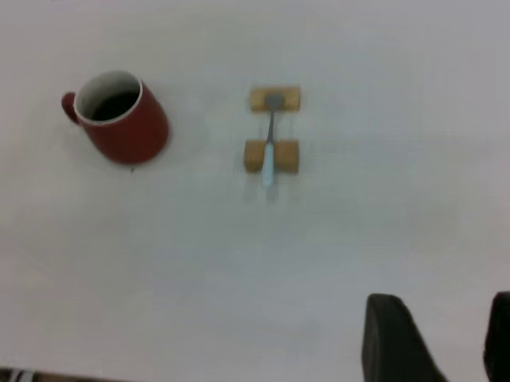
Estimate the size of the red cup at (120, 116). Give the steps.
Actual size ≈ 11.3 cm
Endpoints: (88, 81), (156, 154)
Size in pixels = √((156 − 88)² + (154 − 81)²) = 100 px
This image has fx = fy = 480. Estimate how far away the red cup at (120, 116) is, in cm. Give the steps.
Depth = focal length × actual size ÷ size in pixels = 480 × 11.3 ÷ 100 = 54.2 cm
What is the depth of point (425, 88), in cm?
58.9
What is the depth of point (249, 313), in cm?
48.6
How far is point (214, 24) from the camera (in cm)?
68.8
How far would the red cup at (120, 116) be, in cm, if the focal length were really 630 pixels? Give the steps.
Depth = focal length × actual size ÷ size in pixels = 630 × 11.3 ÷ 100 = 71.2 cm
